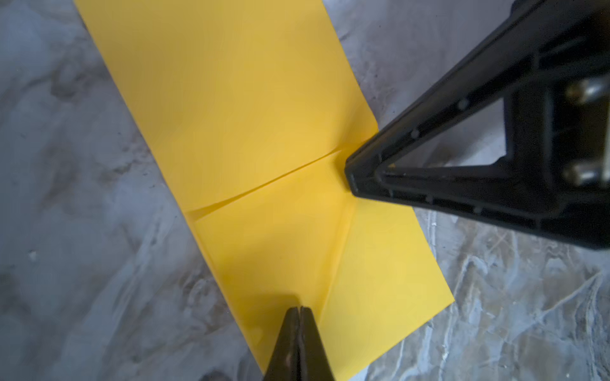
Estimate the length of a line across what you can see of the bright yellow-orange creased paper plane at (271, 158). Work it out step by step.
Real size ≈ 9.8 cm
Opposite edges: (179, 205), (369, 109)
Size in the image = √((369 − 179)² + (205 − 109)²) = 213 px
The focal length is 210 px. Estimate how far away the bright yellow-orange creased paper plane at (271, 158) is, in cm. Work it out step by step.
Distance from the camera = focal length × real size ÷ size in the image = 210 × 9.8 ÷ 213 = 9.7 cm
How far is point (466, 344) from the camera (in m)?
0.117
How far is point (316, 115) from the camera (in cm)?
10.2
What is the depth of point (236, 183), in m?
0.094
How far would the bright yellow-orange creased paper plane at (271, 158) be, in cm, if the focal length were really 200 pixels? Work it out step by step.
Distance from the camera = focal length × real size ÷ size in the image = 200 × 9.8 ÷ 213 = 9.2 cm
